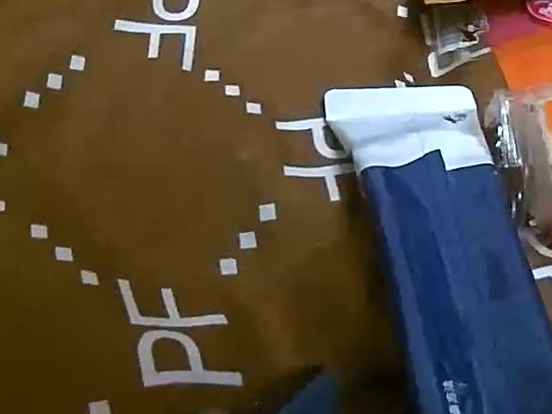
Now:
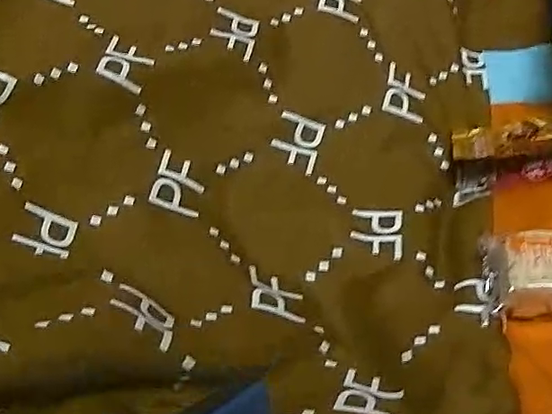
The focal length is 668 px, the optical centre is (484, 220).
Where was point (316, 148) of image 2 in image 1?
[192, 19]
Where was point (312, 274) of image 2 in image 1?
[231, 262]
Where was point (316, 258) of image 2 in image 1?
[233, 230]
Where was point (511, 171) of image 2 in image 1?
[510, 10]
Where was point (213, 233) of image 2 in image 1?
[39, 235]
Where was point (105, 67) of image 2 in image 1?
out of view
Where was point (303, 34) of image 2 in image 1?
out of view
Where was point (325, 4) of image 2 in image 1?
out of view
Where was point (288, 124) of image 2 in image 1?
out of view
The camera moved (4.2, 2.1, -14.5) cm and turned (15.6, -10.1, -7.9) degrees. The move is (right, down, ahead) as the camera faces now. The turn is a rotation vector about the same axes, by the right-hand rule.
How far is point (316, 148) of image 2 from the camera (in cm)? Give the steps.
Same point in image 1: (192, 19)
Lens distortion: too large to triangulate
Estimated depth ≈ 34.9 cm
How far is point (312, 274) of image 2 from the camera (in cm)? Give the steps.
Same point in image 1: (231, 262)
Lens distortion: too large to triangulate
Estimated depth ≈ 30.8 cm
